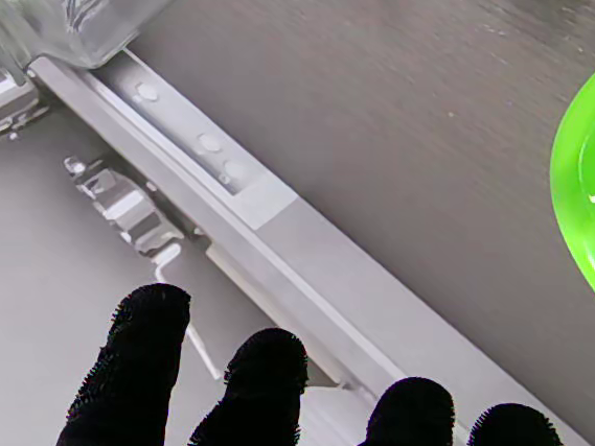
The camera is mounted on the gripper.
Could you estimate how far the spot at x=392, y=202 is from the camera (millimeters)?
403 millimeters
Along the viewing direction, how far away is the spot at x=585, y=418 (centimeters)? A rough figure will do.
44 centimeters
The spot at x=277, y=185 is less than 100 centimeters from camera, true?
Yes
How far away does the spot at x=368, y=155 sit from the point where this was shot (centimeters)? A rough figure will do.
38 centimeters
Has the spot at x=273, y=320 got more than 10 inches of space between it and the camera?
Yes
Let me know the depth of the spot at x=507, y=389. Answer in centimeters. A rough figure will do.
48 centimeters
